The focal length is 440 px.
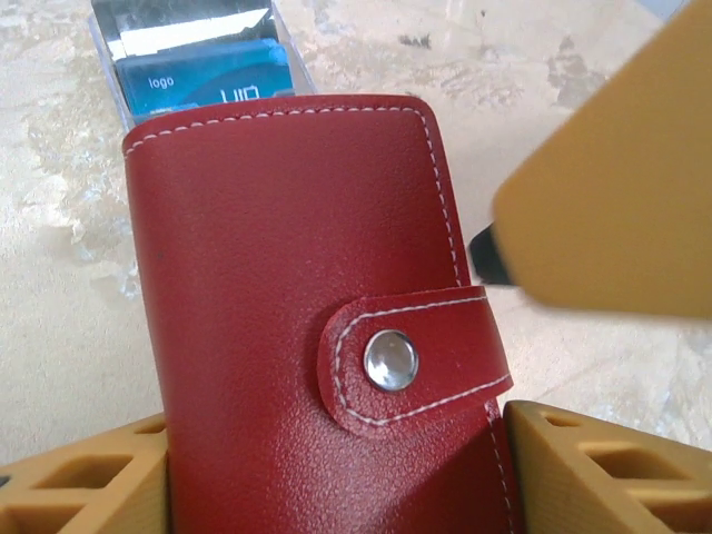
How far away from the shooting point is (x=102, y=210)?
0.24 metres

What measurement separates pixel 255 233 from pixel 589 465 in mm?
61

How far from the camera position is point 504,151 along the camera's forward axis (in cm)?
32.3

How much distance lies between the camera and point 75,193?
24.3cm

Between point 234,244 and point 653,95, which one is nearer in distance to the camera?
point 653,95

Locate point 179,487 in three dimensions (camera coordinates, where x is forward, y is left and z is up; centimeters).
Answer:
(6.7, 2.7, -3.5)

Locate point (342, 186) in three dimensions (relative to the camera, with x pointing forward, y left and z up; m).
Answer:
(0.072, 0.002, 0.013)

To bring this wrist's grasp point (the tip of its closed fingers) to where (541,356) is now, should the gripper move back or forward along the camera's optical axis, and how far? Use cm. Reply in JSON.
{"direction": "forward", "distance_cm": 14.7}

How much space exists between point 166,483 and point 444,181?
0.230 ft

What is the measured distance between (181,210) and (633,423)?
25.9 cm

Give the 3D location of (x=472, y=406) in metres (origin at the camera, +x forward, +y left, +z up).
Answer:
(0.072, -0.020, -0.024)

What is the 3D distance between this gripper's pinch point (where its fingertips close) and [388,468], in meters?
0.03

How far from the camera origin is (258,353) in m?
0.07

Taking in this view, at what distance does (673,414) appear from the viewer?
9.31 inches

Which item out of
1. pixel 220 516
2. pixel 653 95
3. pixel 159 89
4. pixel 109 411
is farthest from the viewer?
pixel 159 89

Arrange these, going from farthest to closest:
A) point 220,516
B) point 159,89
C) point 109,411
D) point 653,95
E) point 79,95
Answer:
point 79,95 → point 159,89 → point 109,411 → point 220,516 → point 653,95

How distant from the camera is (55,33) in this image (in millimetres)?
305

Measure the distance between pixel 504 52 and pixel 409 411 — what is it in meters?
0.41

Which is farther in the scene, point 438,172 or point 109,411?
point 109,411

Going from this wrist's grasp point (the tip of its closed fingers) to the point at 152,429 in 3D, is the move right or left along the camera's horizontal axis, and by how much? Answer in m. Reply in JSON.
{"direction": "left", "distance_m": 0.038}

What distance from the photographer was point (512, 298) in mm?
257

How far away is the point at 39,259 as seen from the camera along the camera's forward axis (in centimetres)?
21.9

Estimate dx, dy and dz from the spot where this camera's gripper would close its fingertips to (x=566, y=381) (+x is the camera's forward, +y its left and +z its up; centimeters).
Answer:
(14.2, -11.7, -3.0)

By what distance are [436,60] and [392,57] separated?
0.131ft

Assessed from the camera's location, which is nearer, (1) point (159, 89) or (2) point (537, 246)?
(2) point (537, 246)

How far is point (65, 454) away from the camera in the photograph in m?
0.07

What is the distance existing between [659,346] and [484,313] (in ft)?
0.81
